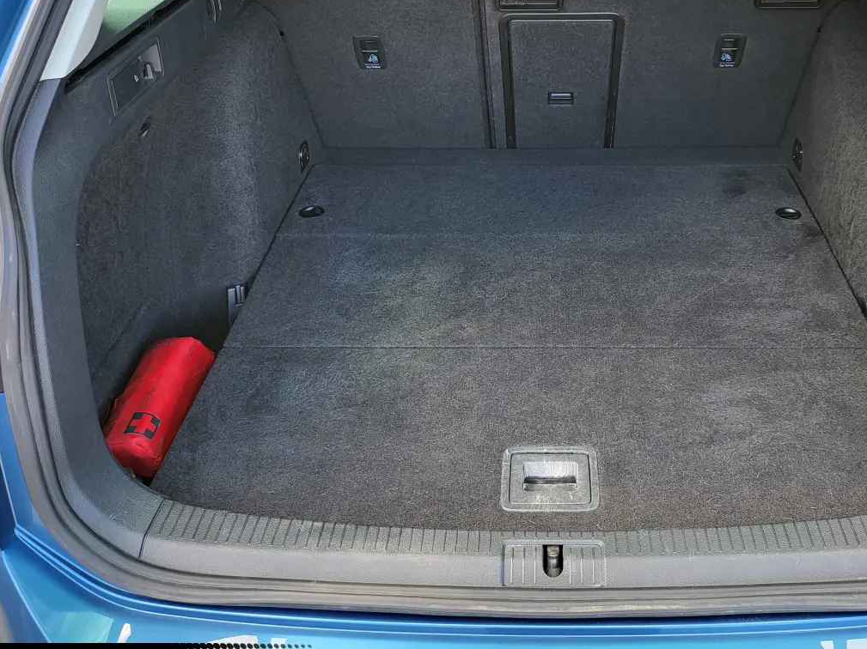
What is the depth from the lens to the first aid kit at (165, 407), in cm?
120.3
